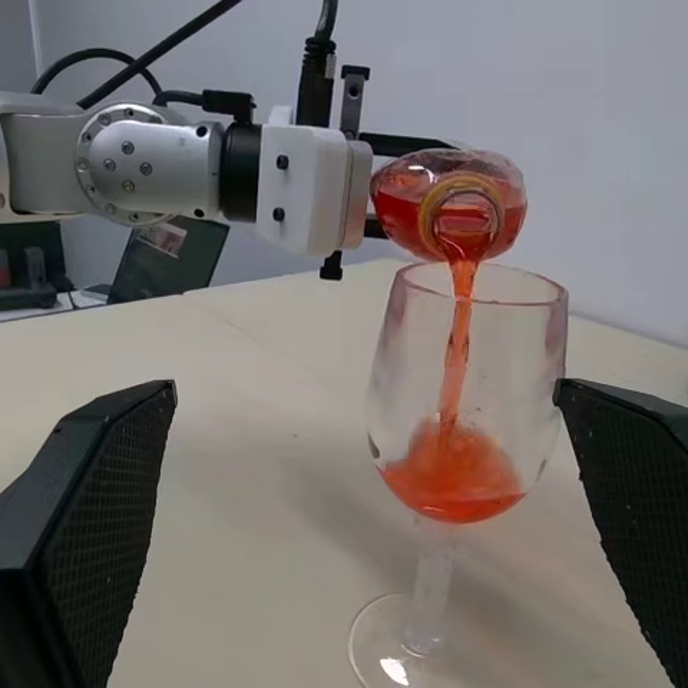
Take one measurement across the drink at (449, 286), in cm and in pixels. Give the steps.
Real size ≈ 13.5 cm
Endpoints: (449, 152), (449, 522)
Size in pixels = 522 - 152 = 370 px
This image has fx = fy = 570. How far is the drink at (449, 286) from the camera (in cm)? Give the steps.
Depth = focal length * real size / size in pixels = 570 * 13.5 / 370 = 20.8 cm
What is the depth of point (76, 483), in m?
0.065
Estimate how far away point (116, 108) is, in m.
0.261
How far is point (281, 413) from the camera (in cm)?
45.7
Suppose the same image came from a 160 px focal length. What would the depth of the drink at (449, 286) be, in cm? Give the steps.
Depth = focal length * real size / size in pixels = 160 * 13.5 / 370 = 5.8 cm
